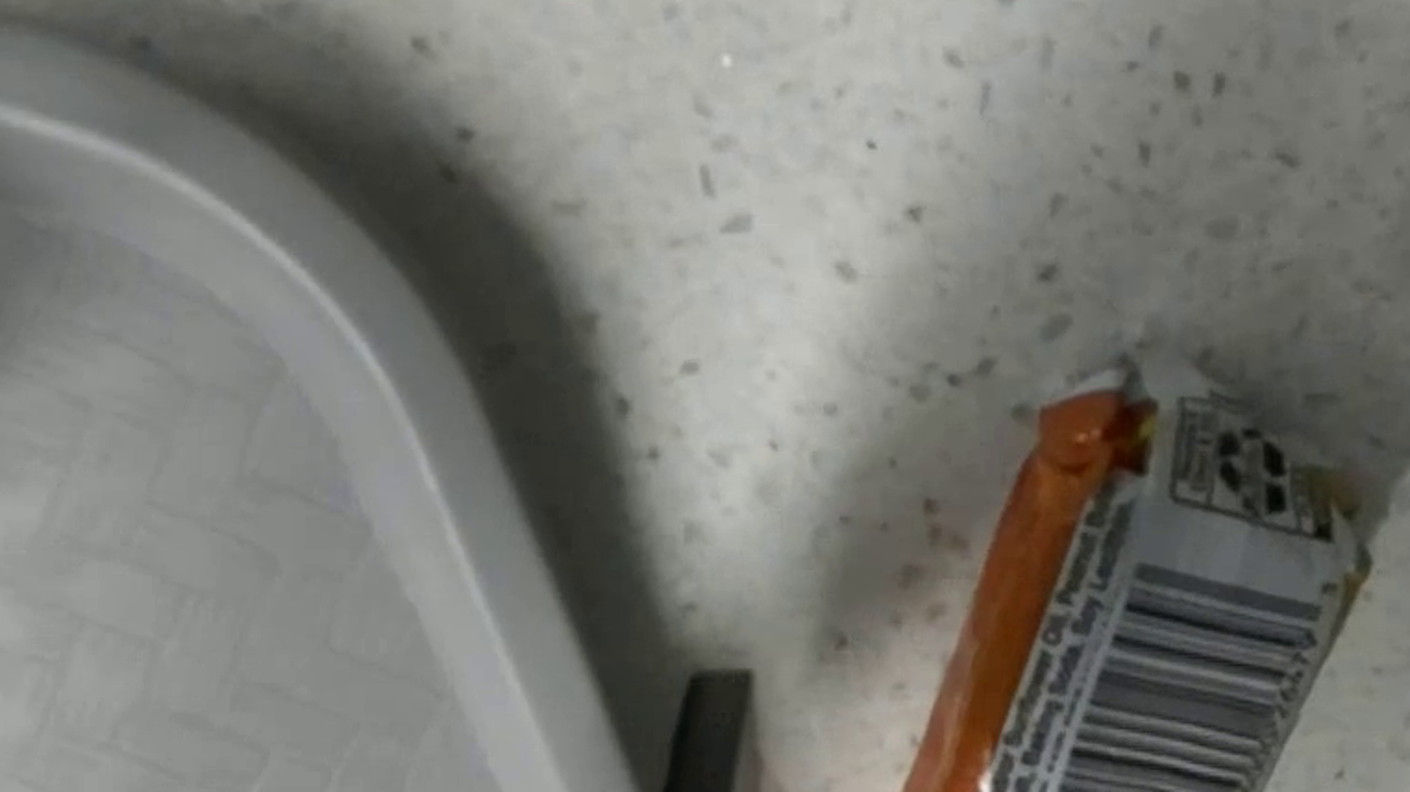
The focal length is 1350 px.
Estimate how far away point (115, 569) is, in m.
0.162
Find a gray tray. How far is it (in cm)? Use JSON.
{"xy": [456, 506], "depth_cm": 14.9}
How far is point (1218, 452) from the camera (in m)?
0.157
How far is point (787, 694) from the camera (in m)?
0.182
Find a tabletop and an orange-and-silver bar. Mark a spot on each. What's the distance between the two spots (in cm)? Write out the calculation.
Tabletop: pixel (874, 189), depth ≈ 16.1 cm
Orange-and-silver bar: pixel (1148, 689), depth ≈ 16.0 cm
Offset in the image plane ≈ 6.8 cm
Depth offset = 16.1 − 16.0 = 0.1 cm
Straight-line distance = √(offset in the image plane² + depth offset²) = √(6.8² + 0.1²) = 6.8 cm
